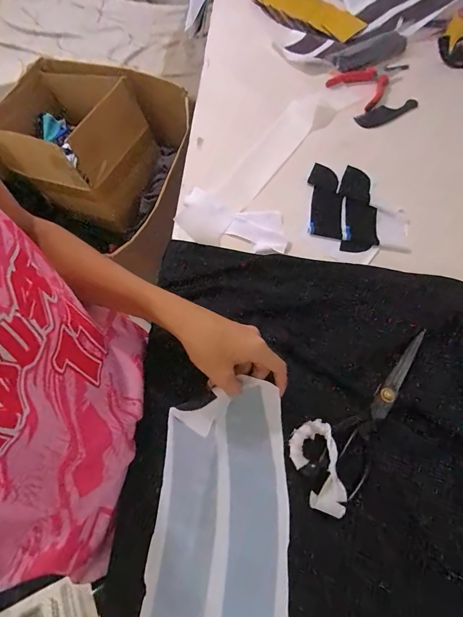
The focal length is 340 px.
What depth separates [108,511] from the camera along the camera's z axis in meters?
0.355

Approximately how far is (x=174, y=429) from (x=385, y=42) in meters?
0.871

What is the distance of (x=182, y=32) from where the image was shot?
1294mm

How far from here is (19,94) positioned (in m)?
0.994

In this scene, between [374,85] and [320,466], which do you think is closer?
[320,466]

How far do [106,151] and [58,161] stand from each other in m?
0.243

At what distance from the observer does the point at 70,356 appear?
28.6cm

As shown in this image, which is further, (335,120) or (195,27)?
(195,27)

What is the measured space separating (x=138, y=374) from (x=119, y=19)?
64.81 inches

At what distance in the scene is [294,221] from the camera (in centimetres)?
53.0

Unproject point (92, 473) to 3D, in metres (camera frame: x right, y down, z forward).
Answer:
(-0.125, 0.147, 0.310)

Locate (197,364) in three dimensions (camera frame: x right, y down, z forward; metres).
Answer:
(-0.036, 0.057, 0.357)

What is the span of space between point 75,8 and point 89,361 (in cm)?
200.7

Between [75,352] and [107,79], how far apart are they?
0.979 metres

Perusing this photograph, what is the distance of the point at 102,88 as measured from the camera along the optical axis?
0.946 meters

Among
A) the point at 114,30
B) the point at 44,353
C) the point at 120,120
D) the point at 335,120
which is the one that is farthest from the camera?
the point at 114,30

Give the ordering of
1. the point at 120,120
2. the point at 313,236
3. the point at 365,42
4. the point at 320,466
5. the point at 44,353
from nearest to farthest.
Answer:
the point at 44,353, the point at 320,466, the point at 313,236, the point at 365,42, the point at 120,120

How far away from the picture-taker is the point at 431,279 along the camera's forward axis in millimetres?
477

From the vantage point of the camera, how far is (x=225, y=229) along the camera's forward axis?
0.507 m

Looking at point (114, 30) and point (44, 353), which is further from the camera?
point (114, 30)

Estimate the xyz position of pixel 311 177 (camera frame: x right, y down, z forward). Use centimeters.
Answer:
(13.8, -23.0, 58.0)

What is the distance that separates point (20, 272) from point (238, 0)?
100.3 cm

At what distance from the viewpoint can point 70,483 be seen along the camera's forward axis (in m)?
0.290
